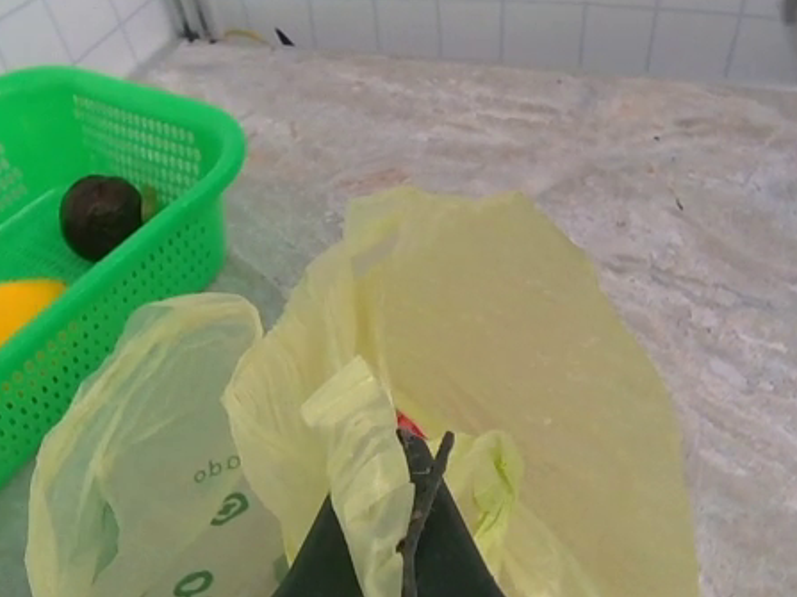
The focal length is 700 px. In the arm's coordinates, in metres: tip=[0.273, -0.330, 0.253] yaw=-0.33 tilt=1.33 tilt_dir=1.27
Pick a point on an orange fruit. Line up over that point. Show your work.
Orange fruit: at (0, 309)
Where the gripper would land: below the picture
Gap right in the picture ~ -0.240 m
Gap up in the picture ~ 0.218 m
Picture right, in the arm's axes = (cos(yaw), sin(yaw)) = (cos(-0.33), sin(-0.33)) = (0.946, -0.324)
Picture up, in the arm's axes = (-sin(yaw), cos(yaw)) = (0.324, 0.946)
Move = gap right * picture right + gap up * picture up = -0.240 * (0.946, -0.324) + 0.218 * (0.324, 0.946) = (-0.156, 0.284) m
Goal = tip + move = (0.273, -0.330) + (-0.156, 0.284) = (0.117, -0.046) m
Length of the move = sqrt((-0.156)**2 + 0.284**2) = 0.324 m
Already lined up (within 0.02 m)? 0.324 >= 0.02, so no
